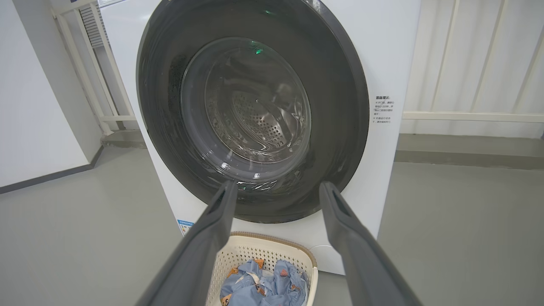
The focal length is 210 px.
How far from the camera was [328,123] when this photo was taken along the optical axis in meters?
0.35

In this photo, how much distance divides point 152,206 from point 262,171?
2.299 ft

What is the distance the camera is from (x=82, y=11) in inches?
49.22

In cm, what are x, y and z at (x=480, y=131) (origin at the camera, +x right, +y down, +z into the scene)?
(116.0, -12.3, 110.6)

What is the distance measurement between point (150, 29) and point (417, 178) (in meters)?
1.13

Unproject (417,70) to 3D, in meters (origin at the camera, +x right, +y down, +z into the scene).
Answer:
(0.724, -0.411, 1.008)

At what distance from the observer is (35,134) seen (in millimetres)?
1189

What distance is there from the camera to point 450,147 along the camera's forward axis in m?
1.05

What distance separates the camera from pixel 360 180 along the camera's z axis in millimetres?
414

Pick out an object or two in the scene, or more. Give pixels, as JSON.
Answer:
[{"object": "plain white wall", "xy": [34, 106]}]

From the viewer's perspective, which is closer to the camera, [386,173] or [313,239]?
[386,173]

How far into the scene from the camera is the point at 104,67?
4.634 feet

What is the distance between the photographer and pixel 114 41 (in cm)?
42.6

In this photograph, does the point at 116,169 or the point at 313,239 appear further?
the point at 116,169

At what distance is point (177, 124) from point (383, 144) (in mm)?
432

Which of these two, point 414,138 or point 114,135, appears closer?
point 414,138

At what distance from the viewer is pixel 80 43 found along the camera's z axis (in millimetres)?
1362

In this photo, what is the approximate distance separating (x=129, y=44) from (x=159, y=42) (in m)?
0.10
